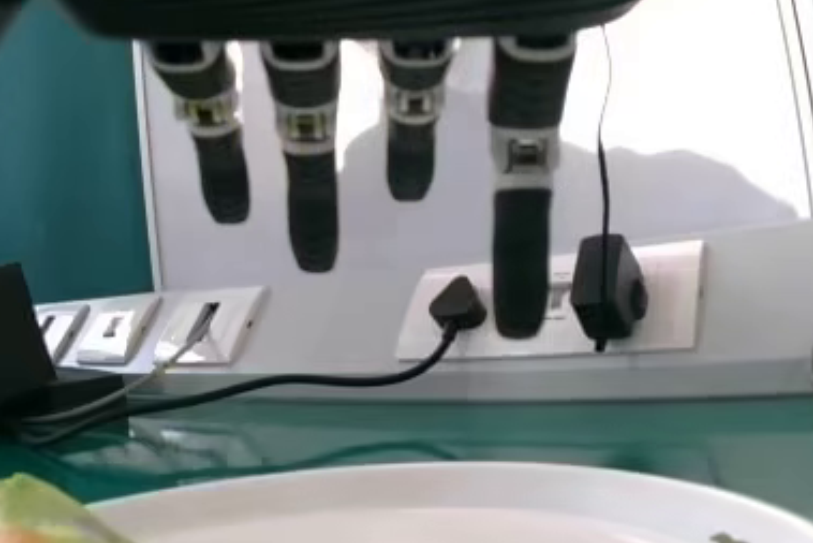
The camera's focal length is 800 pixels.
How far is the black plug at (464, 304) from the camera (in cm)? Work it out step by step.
Physical span ~ 3.8 cm
Opposite edges: (441, 328), (478, 291)
Apparent span = sqrt((478 - 441)**2 + (328 - 291)**2) = 52 px
Distance from the camera = focal length * physical span / apparent span = 800 * 3.8 / 52 = 58.5 cm
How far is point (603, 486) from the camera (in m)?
0.253
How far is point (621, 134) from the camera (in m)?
0.575
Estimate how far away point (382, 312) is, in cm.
65.5
